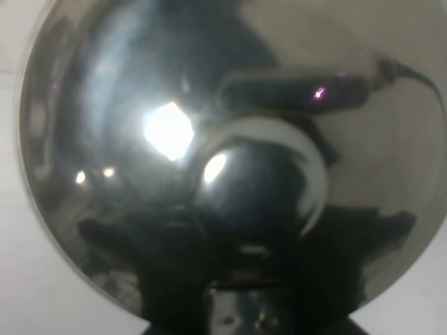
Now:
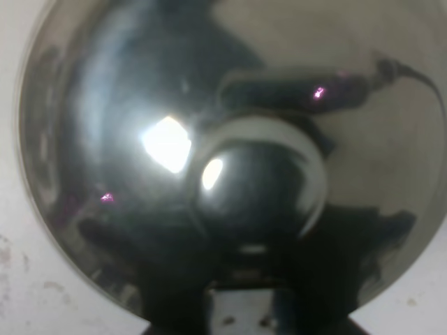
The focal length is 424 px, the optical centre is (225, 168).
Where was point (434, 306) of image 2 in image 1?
out of view
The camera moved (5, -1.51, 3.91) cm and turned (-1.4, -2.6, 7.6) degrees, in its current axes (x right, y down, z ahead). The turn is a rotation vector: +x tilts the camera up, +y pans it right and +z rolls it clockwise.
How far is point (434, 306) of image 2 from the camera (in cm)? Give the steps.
Same point in image 1: out of view, so can't triangulate
Depth by eye ~ 20.9 cm
